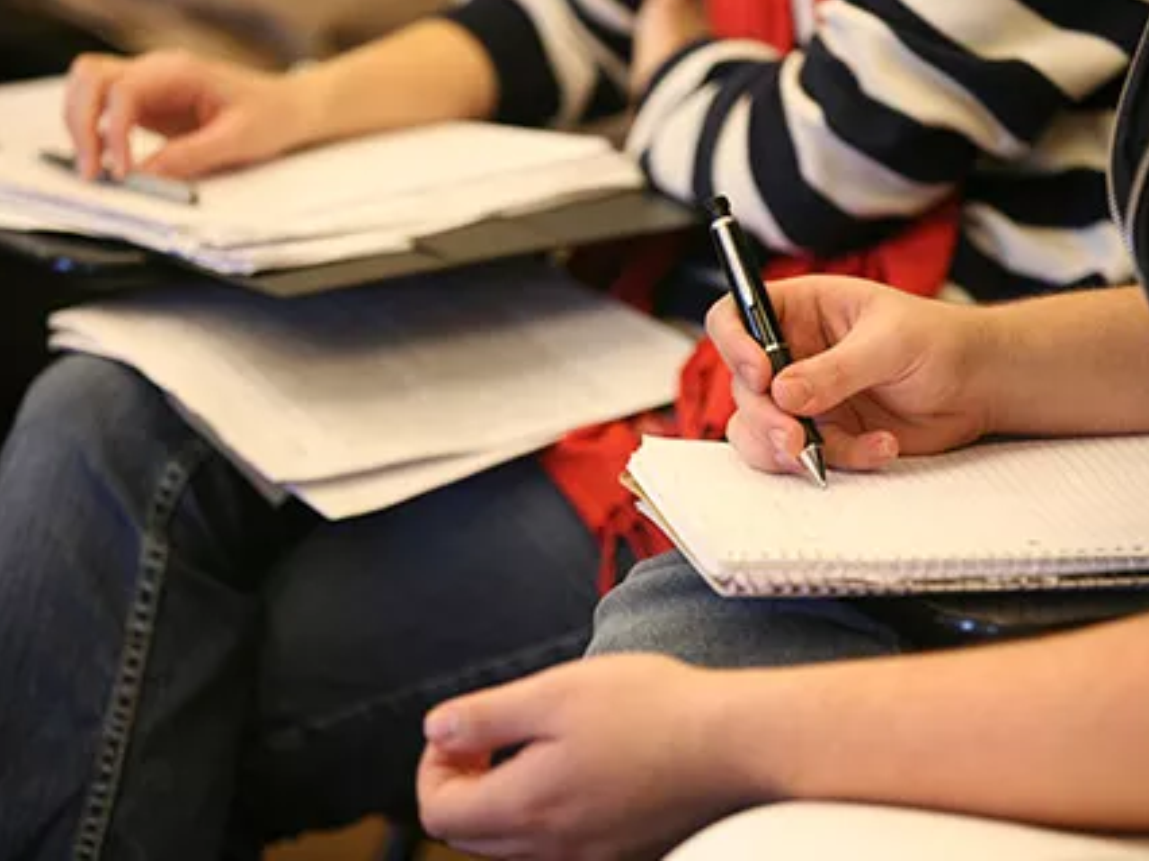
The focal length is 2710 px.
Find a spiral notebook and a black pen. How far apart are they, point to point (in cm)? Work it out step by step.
Spiral notebook: pixel (950, 522), depth: about 89.3 cm
Black pen: pixel (759, 314), depth: about 96.4 cm
Gap in the image plane: about 9.3 cm
Depth gap = 96.4 - 89.3 = 7.1 cm
Distance = sqrt(gap in the image plane^2 + depth gap^2) = sqrt(9.3^2 + 7.1^2) = 11.7 cm
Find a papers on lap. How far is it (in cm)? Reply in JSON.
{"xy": [387, 373], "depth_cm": 117.8}
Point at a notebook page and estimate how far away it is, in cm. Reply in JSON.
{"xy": [322, 184], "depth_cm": 123.9}
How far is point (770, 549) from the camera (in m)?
0.864
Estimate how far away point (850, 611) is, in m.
0.897
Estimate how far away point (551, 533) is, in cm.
113.1
